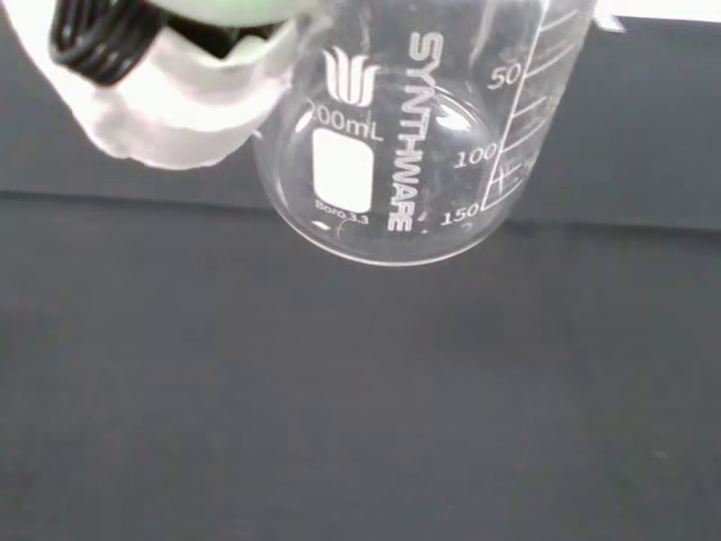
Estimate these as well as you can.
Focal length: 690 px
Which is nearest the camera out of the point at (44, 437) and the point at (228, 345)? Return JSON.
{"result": "point at (44, 437)"}
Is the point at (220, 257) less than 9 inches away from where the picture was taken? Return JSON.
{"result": false}
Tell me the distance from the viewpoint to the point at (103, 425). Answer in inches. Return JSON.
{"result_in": 10.9}
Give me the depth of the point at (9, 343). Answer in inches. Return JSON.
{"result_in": 11.9}
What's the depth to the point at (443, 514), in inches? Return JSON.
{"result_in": 10.4}
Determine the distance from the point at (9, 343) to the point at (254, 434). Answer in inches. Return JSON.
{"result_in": 4.6}
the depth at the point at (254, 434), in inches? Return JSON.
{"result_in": 11.1}
